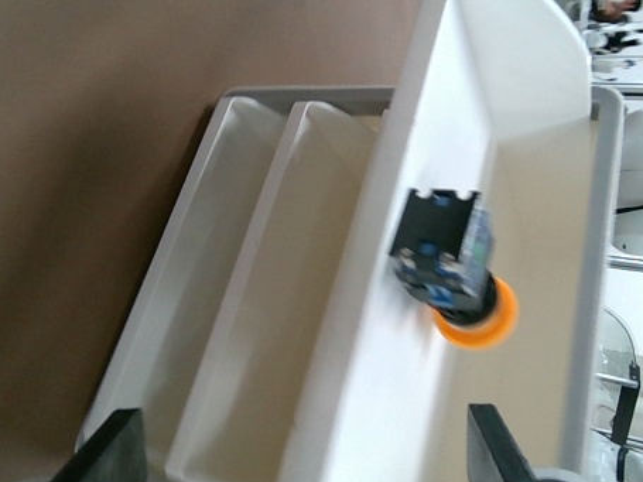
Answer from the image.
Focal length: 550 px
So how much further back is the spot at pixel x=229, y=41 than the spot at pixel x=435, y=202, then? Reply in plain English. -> The spot at pixel x=229, y=41 is farther by 21.9 cm.
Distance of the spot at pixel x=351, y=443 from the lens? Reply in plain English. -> The spot at pixel x=351, y=443 sits about 18.6 cm away.
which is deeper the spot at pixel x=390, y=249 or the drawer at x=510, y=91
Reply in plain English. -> I'd go with the drawer at x=510, y=91.
